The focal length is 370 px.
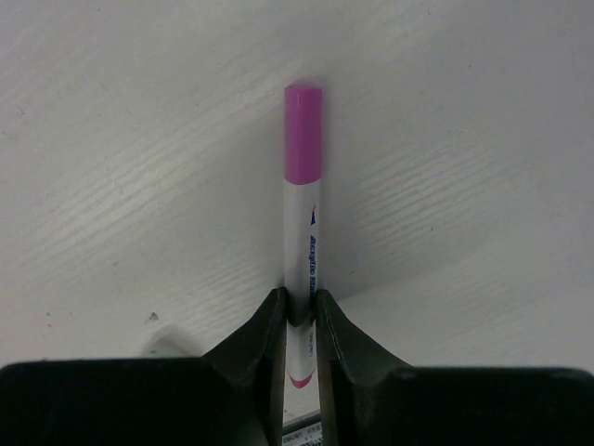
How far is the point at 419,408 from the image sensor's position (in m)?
0.037

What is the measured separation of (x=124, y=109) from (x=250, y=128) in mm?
44

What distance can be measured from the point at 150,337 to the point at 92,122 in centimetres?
9.3

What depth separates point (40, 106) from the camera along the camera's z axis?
0.127m

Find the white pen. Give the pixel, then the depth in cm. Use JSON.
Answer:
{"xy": [303, 251], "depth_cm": 13.5}

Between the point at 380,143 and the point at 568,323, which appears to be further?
the point at 568,323

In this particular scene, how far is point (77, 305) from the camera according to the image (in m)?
0.158

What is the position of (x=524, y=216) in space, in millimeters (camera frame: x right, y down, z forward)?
(83, -5, 137)

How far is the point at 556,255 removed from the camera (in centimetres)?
14.2

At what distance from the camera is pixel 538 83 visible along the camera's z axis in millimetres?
120

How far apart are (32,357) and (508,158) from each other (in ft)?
0.730

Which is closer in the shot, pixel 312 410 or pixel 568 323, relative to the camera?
pixel 568 323

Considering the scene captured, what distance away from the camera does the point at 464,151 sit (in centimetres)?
12.9

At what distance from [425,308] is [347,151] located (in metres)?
0.073

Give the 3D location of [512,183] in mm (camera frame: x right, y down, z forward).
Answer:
(76, -17, 132)

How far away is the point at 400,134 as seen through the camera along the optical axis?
0.416 feet

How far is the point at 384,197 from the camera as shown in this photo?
5.27 inches

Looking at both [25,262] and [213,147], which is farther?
[25,262]
